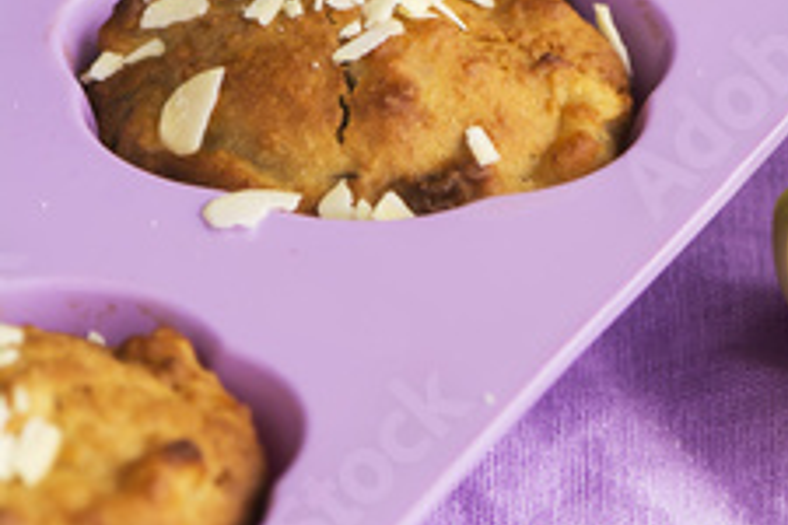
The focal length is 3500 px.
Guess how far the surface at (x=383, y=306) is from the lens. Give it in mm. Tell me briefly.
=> Along the camera's viewing axis, the surface at (x=383, y=306) is 415 millimeters out.
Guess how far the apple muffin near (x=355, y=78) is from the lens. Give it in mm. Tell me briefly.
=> Along the camera's viewing axis, the apple muffin near (x=355, y=78) is 442 millimeters out.
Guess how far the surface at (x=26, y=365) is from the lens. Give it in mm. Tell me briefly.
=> Along the camera's viewing axis, the surface at (x=26, y=365) is 400 millimeters out.
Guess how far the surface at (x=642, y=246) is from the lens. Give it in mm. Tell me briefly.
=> Along the camera's viewing axis, the surface at (x=642, y=246) is 423 millimeters out.
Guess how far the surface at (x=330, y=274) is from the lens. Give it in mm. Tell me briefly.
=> Along the camera's viewing axis, the surface at (x=330, y=274) is 419 millimeters out.
